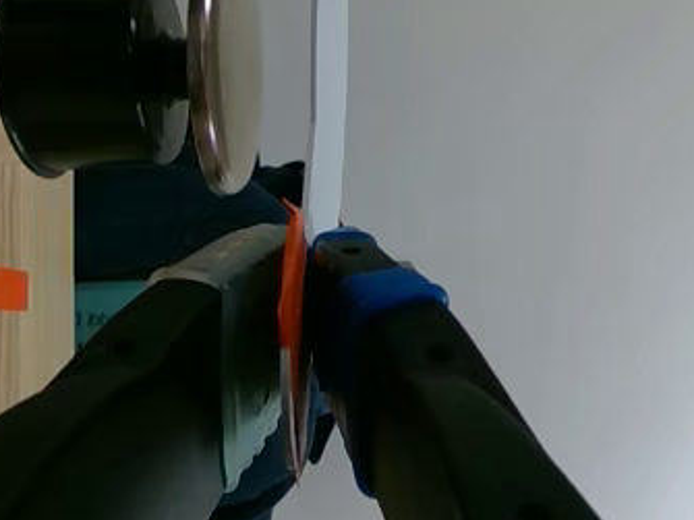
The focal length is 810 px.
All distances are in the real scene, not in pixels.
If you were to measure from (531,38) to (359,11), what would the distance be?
0.205 metres

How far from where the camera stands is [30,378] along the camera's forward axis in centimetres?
41.2

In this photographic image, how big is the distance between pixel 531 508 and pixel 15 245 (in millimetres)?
378

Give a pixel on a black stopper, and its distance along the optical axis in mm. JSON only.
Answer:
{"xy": [92, 71], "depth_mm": 137}

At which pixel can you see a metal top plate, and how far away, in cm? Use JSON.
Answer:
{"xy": [224, 59], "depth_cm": 14.2}

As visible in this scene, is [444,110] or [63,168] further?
[444,110]

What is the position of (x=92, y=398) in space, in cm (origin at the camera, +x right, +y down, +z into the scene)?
(-2.5, 1.3, 8.0)

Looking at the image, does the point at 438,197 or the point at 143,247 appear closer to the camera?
the point at 143,247

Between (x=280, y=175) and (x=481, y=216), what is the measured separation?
0.477 m

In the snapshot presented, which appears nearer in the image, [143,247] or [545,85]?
[143,247]

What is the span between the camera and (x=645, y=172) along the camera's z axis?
1.043m

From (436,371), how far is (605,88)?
0.963 metres

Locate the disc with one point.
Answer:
[326,38]

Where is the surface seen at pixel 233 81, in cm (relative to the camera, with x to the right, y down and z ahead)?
(-2.1, -3.3, 14.9)

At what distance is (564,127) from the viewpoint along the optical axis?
100.4cm

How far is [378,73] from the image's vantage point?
962 millimetres

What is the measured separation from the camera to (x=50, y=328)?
439 mm

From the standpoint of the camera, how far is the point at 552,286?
3.812 feet

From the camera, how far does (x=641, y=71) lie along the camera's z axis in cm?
96.2

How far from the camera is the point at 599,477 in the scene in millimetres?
1460
